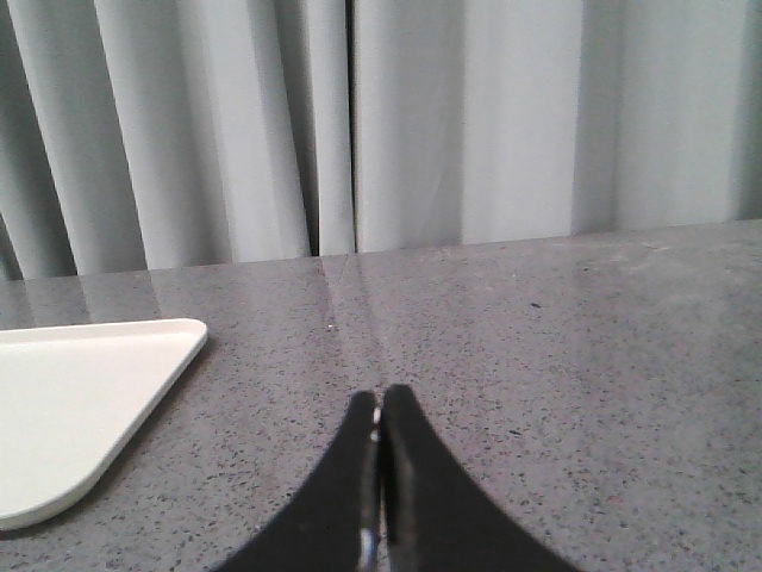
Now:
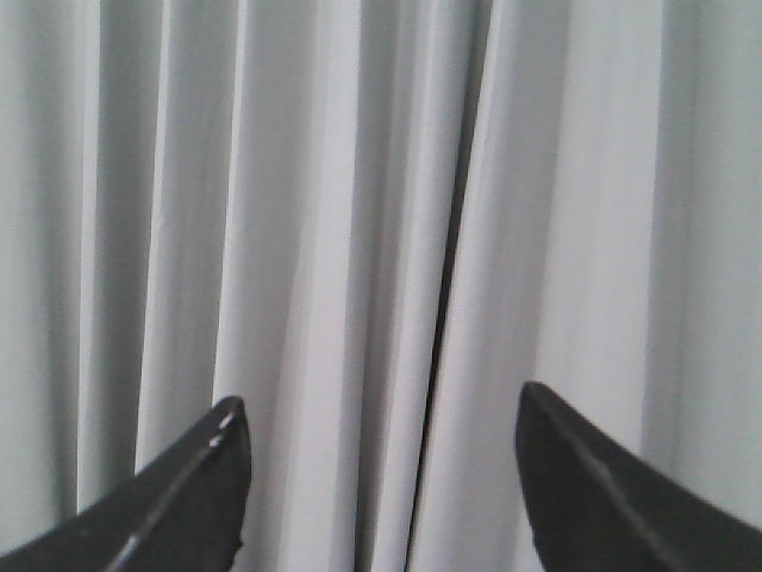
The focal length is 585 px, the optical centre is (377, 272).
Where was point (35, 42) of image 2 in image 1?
out of view
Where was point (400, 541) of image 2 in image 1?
[341, 148]
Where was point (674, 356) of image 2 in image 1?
out of view
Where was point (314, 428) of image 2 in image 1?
[224, 38]
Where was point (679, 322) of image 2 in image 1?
out of view
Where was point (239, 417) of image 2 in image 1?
on the gripper
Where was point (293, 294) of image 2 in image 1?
out of view
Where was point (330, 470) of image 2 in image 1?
[251, 80]
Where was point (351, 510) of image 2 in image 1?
[284, 126]
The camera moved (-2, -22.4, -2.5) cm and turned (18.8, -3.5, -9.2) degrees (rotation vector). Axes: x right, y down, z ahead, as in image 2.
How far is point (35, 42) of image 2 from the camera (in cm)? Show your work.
Match in image 1: out of view, so can't triangulate
Depth by eye ≈ 70.3 cm
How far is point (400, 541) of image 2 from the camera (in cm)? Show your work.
Match in image 1: (341, 148)
Lens distortion: small
Without the rotation = (341, 148) rotated by (-18.8, 3.5, 9.2) degrees = (382, 340)
Shift in y = 340 - 541 = -201 px
Pixels from centre = 340 - 272 = 68 px
Depth = (focal length · move down - pixels from centre · move ahead) / shift = (585 · (-22.4) - 68 · (-2.5)) / (-201) = (-13104 - (-170)) / (-201) = -12934 / (-201) = 64.3 cm
